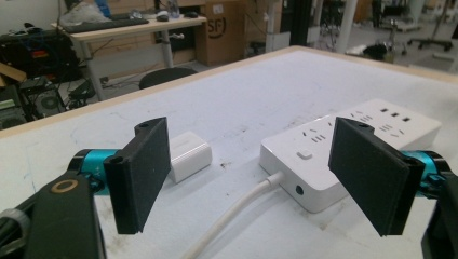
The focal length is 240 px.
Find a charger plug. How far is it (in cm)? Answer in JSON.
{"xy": [189, 157], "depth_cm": 24.4}
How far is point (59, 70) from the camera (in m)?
2.212
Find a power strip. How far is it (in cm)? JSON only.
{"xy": [320, 159], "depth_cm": 23.0}
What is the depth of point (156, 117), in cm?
37.0
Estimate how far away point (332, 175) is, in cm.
21.0
